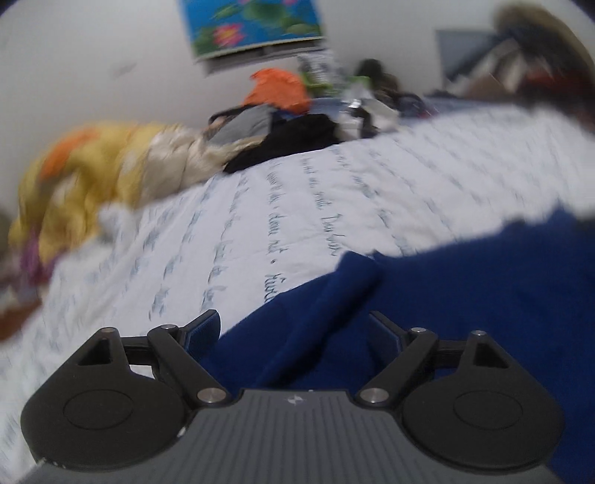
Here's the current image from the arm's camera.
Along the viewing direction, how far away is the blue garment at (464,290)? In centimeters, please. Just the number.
18.7
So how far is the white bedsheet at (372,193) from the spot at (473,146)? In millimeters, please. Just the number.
289
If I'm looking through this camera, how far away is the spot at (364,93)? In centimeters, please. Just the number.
67.4
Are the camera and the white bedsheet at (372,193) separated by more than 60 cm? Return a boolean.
False
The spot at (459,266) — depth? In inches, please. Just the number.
8.2
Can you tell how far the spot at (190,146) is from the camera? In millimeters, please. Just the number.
594
